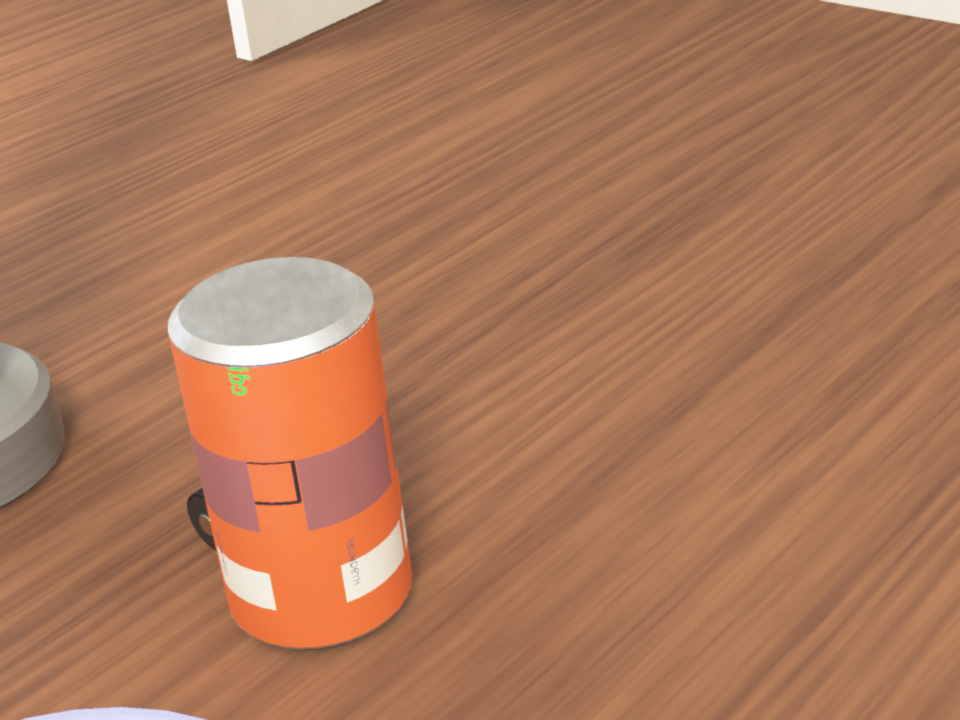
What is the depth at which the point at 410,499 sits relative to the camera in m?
0.601

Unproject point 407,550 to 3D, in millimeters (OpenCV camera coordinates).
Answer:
(-26, 67, 544)

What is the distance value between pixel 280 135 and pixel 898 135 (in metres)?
0.359

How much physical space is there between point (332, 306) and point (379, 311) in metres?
0.246

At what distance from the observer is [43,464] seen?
62.9 centimetres

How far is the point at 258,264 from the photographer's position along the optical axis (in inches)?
20.25

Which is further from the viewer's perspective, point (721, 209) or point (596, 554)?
point (721, 209)

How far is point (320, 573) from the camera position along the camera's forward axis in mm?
509

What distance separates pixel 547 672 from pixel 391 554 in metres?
0.066

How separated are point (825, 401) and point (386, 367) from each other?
0.628 feet

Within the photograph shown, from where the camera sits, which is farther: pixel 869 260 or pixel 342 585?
pixel 869 260

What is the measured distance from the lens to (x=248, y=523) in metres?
0.501

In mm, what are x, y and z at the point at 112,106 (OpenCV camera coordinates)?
(-236, -163, 993)

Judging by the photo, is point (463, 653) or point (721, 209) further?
point (721, 209)

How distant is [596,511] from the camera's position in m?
0.584

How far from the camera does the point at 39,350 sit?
2.387ft

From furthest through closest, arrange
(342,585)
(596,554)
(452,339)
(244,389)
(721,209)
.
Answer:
1. (721,209)
2. (452,339)
3. (596,554)
4. (342,585)
5. (244,389)

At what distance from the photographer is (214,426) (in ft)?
1.592

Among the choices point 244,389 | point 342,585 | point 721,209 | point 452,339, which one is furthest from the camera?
point 721,209

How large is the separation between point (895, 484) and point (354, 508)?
0.213m

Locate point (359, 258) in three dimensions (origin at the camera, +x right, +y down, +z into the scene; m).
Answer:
(-0.061, -0.051, 0.780)

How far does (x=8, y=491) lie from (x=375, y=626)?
0.178 meters

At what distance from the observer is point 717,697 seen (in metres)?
0.495
